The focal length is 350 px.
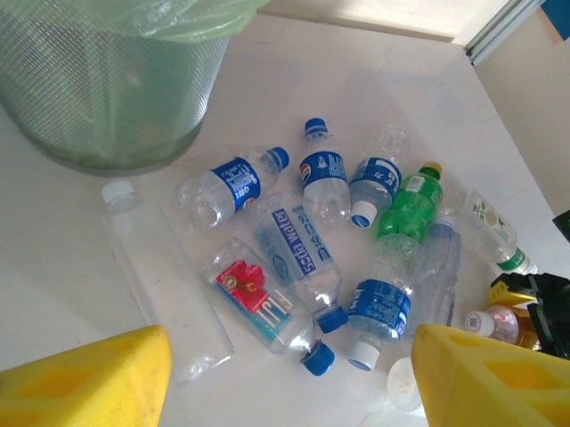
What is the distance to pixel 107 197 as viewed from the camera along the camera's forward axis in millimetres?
349

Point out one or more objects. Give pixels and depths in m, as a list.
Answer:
- bin [107, 98]: 0.282 m
- red-flower-labelled bottle [254, 289]: 0.341 m
- green bottle [405, 209]: 0.457 m

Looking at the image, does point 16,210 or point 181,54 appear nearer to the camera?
point 181,54

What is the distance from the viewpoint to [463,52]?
787 millimetres

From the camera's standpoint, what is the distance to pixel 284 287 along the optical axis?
1.197ft

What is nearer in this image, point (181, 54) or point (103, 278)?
point (181, 54)

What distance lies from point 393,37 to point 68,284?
0.71 m

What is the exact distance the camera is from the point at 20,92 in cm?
28.6

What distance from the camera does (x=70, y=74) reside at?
9.95 inches

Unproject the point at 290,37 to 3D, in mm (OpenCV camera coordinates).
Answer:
(9, -301, 598)

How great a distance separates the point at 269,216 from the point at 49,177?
0.24 metres

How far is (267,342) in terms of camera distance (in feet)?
1.12

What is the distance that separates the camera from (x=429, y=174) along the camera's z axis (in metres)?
0.51

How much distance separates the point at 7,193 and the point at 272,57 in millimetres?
407

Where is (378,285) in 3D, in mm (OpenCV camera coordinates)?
(103, 80, 390)

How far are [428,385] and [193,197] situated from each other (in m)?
0.31

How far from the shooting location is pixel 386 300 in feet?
1.24

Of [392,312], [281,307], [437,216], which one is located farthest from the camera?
[437,216]
